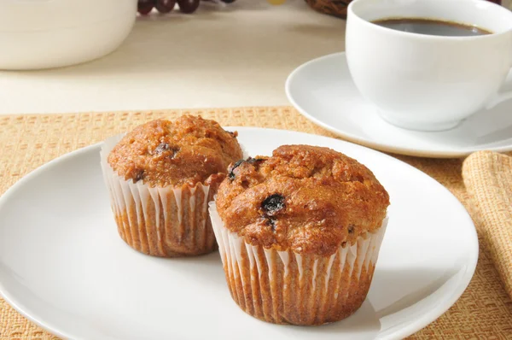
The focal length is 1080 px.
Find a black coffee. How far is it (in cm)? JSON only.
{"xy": [432, 27], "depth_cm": 63.9}
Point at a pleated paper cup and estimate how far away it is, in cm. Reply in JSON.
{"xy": [296, 278], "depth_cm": 43.5}
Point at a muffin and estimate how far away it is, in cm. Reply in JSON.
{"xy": [299, 234], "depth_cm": 42.6}
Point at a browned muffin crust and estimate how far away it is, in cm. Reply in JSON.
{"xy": [301, 200], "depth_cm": 43.1}
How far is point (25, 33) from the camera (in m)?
0.719
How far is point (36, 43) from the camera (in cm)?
72.5
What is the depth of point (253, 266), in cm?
44.0
